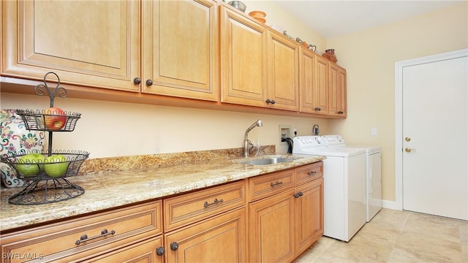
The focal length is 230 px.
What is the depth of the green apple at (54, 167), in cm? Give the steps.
Endpoints: (43, 164), (68, 164)
Real size ≈ 8.9 cm
Apparent size = 68 - 43 = 25 px
Depth = focal length * real size / apparent size = 230 * 8.9 / 25 = 81.9 cm
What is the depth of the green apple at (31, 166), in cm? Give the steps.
Endpoints: (16, 161), (43, 161)
Real size ≈ 9.3 cm
Apparent size = 43 - 16 = 27 px
Depth = focal length * real size / apparent size = 230 * 9.3 / 27 = 79.2 cm
